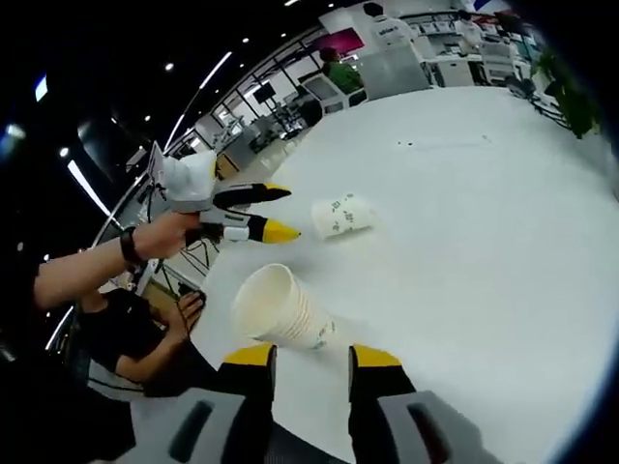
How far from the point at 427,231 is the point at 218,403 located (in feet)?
0.988

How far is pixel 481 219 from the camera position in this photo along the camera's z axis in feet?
0.701

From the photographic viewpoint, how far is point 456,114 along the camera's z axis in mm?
390

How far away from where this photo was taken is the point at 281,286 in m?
0.206

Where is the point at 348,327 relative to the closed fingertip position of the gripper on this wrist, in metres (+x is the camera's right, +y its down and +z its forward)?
(0.037, 0.045, 0.115)

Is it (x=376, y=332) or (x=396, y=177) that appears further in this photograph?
(x=396, y=177)

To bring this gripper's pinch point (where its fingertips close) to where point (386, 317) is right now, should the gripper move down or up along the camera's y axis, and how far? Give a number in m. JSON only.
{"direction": "down", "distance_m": 0.028}

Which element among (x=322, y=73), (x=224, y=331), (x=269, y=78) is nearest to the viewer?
(x=224, y=331)

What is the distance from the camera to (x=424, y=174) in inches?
12.91

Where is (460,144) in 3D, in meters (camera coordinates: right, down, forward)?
(0.335, -0.232, 0.316)

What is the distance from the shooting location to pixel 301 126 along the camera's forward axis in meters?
4.035

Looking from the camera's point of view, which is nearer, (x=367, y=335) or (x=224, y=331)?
(x=367, y=335)

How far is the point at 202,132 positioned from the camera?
4.700 meters

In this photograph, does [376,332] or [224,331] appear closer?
[376,332]

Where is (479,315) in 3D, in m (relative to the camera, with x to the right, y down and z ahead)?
(0.185, 0.074, 0.157)

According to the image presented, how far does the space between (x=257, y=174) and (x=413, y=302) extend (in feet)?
12.363

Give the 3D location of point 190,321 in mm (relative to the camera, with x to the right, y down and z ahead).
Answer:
(-307, 186, 429)

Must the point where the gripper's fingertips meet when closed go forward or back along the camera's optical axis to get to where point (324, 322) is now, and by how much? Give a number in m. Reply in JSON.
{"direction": "forward", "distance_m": 0.078}

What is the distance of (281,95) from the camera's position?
406.9 centimetres

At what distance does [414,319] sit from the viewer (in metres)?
0.202

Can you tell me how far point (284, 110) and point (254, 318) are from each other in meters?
5.248

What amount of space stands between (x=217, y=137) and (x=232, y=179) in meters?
1.305

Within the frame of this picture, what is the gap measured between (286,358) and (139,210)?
20.868ft

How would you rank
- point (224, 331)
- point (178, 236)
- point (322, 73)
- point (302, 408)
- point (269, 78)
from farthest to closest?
point (269, 78) → point (322, 73) → point (224, 331) → point (178, 236) → point (302, 408)

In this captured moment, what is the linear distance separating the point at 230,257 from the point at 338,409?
458 millimetres

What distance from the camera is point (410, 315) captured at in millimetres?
208

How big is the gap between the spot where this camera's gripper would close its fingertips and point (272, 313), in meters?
0.090
